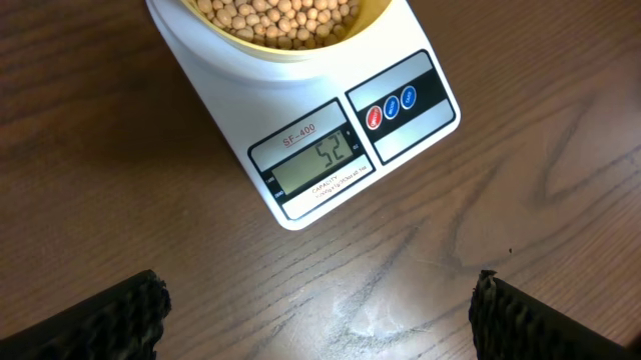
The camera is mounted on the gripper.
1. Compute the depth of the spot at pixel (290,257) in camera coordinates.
~22.5 centimetres
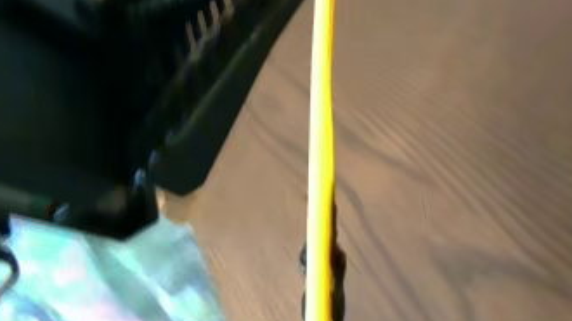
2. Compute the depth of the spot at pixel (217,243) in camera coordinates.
~71.4 centimetres
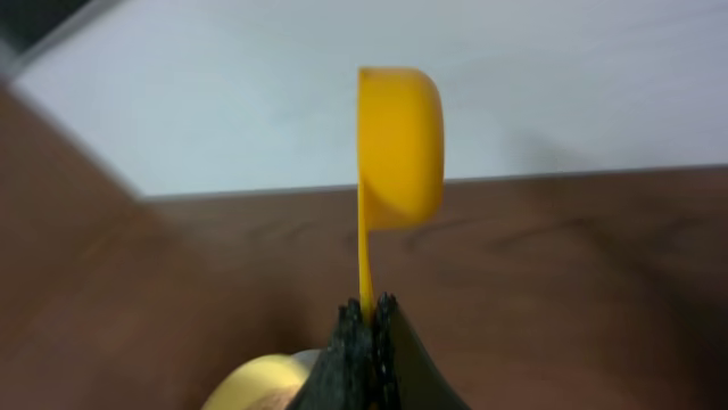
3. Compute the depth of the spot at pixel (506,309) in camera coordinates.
~34.4 centimetres
